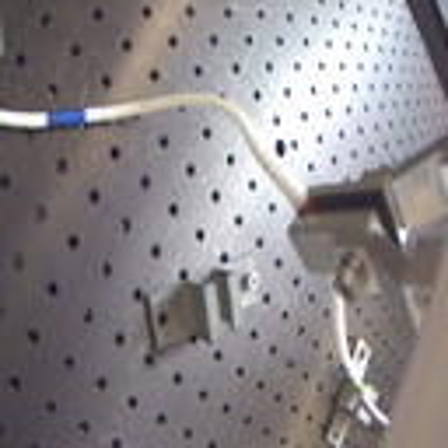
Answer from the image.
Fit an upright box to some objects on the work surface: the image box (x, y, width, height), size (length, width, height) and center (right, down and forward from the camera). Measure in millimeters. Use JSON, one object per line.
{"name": "gray metal bracket", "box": [147, 256, 112, 94], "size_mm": [90, 32, 29], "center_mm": [-6, 41, 251]}

